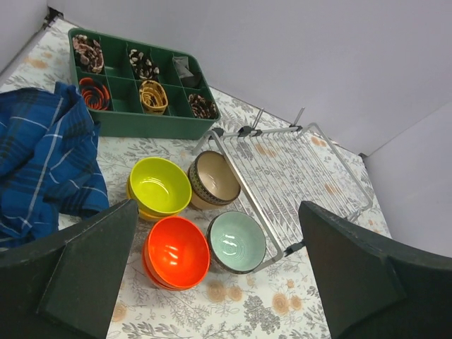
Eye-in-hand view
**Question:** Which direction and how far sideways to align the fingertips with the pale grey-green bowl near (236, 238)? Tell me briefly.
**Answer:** Best guess: 30 mm to the right.

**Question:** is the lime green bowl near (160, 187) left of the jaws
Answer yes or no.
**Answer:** yes

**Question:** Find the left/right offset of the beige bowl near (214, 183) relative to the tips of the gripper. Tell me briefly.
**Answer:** Around 13 mm to the left.

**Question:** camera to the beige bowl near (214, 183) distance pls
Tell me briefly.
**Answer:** Approximately 583 mm.

